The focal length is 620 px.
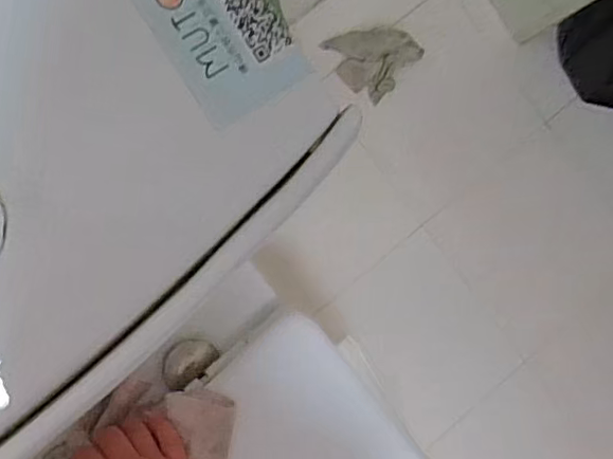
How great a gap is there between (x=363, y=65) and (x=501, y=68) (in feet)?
0.852

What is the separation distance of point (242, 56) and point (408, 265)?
90.1 centimetres

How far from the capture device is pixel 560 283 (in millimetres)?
1115

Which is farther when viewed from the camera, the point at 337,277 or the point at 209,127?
the point at 337,277

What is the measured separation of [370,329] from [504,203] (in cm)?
30.4

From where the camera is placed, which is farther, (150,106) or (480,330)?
(480,330)

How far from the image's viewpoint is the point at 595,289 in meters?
1.128

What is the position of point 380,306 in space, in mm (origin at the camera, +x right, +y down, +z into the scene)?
(123, 137, 1113)

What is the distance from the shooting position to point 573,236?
1.118 m

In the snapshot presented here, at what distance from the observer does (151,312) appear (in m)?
0.215

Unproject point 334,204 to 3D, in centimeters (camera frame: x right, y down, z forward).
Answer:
(4.1, -4.2, 109.4)

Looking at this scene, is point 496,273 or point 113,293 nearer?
point 113,293

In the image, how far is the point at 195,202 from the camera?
0.723ft

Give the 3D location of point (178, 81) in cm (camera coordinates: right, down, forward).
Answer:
(-4.7, -5.3, 22.0)

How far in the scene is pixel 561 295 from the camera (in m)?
1.116

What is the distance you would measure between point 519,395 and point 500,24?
2.088 feet

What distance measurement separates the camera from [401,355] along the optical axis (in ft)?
3.657

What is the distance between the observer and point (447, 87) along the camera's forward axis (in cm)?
119.3

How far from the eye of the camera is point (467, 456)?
1.116m

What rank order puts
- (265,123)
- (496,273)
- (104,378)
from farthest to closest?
(496,273) > (265,123) > (104,378)

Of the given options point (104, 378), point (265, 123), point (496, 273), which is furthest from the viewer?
point (496, 273)

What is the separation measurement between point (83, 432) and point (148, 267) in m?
0.365

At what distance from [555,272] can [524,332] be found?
0.114 m
